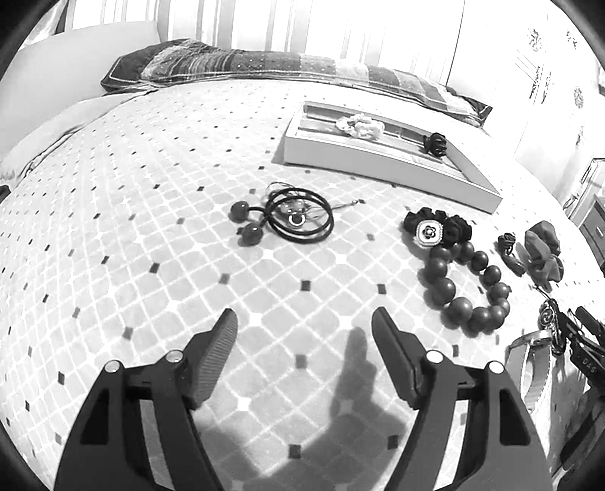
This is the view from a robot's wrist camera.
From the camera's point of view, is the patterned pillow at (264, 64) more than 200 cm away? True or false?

false

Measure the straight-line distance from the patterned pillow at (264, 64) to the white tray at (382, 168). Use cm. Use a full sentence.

The real-world distance between the patterned pillow at (264, 64) and the white tray at (382, 168) is approximately 94.3 cm.

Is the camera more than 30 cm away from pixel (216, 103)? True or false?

true

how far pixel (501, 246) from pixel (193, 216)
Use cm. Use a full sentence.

The segment joining pixel (501, 246) and pixel (193, 216) has a length of 32.1 cm.

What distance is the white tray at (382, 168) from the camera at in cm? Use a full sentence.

The camera depth at the white tray at (382, 168) is 24.9 cm.

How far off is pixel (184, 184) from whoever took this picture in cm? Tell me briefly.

The camera depth at pixel (184, 184) is 20.7 cm.

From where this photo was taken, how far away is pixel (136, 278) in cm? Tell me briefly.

Along the camera's viewing axis, pixel (136, 278) is 12.8 cm out.

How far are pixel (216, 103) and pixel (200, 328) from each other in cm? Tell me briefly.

The distance from pixel (216, 103) to pixel (200, 328) is 56.3 cm.

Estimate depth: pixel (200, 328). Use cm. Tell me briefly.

The camera sees pixel (200, 328) at a depth of 11.6 cm.

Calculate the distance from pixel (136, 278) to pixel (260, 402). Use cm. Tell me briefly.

The estimated distance from pixel (260, 402) to pixel (136, 278) is 11.3 cm.

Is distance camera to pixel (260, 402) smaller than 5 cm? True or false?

false

